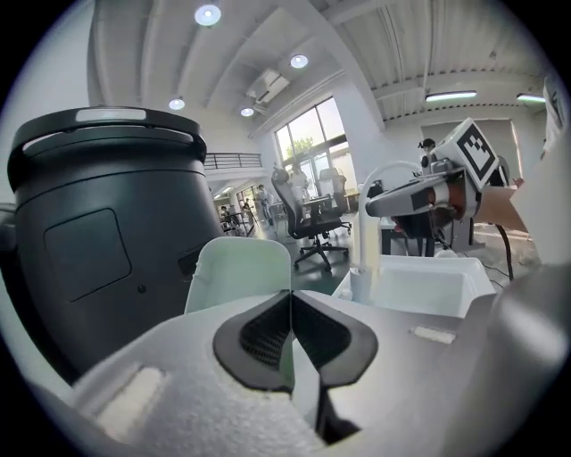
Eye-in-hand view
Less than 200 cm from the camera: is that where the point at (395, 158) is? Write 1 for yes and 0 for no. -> 0
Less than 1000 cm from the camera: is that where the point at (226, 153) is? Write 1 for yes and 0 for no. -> 1
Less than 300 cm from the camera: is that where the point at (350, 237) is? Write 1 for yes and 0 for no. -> 1
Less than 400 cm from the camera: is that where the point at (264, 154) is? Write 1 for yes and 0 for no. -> 0
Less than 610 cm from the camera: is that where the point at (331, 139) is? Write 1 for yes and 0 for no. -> 1
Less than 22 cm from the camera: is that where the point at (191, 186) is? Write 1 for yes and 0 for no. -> 0
